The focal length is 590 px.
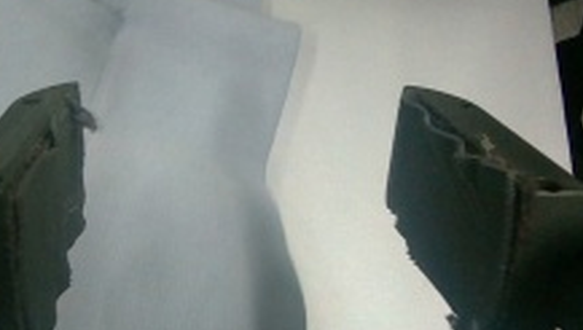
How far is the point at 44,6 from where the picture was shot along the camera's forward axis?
18.0 cm

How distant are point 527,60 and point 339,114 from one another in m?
0.070

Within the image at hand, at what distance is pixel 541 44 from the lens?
0.219 meters

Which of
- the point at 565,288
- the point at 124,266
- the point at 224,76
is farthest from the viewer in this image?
the point at 224,76

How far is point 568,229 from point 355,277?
11.1cm

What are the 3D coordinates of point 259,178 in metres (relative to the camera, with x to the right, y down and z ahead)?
(-0.011, 0.004, 0.187)

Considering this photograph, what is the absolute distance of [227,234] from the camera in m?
0.177

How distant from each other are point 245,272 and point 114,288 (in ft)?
0.127

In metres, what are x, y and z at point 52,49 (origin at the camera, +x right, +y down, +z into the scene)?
(-0.077, -0.037, 0.176)

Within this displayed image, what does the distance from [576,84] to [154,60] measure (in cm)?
20.0

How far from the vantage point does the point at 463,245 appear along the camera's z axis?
90mm

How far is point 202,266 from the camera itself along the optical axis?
17.1 centimetres

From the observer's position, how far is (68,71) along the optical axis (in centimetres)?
17.6

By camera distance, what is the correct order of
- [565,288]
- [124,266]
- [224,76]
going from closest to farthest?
[565,288], [124,266], [224,76]

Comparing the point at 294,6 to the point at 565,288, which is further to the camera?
the point at 294,6

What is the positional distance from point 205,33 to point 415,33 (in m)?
0.075

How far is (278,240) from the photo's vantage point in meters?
0.184

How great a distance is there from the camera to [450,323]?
18.3cm

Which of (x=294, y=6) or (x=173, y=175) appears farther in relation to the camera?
(x=294, y=6)

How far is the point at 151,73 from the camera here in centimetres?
18.2

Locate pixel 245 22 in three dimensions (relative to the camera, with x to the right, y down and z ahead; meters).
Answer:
(-0.016, -0.048, 0.196)

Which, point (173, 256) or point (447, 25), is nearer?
point (173, 256)

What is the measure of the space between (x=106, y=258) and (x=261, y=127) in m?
0.065
